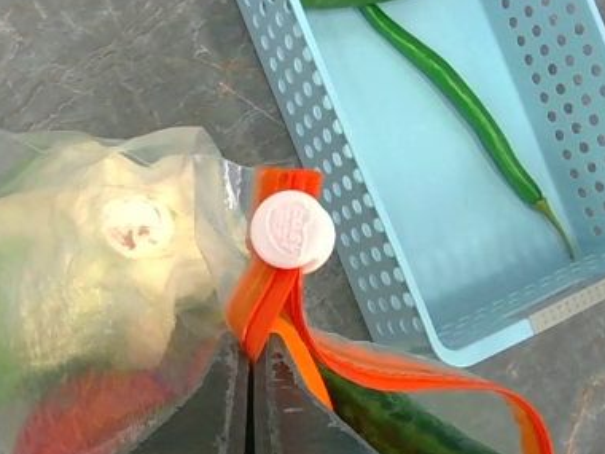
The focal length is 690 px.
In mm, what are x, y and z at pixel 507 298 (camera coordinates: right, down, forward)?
(138, 49, 472)

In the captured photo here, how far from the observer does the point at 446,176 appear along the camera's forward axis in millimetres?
494

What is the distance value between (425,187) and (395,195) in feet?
0.082

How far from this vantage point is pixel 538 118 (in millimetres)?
523

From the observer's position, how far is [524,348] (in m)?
0.493

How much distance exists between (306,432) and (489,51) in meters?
0.485

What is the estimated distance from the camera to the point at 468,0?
0.530 metres

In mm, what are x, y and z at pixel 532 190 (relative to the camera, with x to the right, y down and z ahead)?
(164, -26, 505)

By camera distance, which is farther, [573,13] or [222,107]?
[573,13]

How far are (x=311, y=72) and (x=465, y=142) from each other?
0.533 feet

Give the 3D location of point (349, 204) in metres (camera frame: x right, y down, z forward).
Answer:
(0.027, -0.012, 0.405)

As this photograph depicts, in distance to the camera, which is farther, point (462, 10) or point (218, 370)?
point (462, 10)

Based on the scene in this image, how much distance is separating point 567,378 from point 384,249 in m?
0.211

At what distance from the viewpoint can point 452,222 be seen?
487 mm

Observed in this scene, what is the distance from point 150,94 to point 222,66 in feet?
0.172

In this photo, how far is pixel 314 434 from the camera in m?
0.090

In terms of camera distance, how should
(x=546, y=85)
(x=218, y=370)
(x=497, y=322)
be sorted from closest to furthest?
(x=218, y=370)
(x=497, y=322)
(x=546, y=85)

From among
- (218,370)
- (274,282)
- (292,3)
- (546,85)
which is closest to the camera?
(218,370)

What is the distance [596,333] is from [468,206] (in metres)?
0.139

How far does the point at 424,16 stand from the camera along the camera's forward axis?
0.512 metres

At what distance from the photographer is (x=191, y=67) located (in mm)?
440

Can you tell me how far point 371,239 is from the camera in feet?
1.294

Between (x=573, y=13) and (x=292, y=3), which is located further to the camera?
(x=573, y=13)
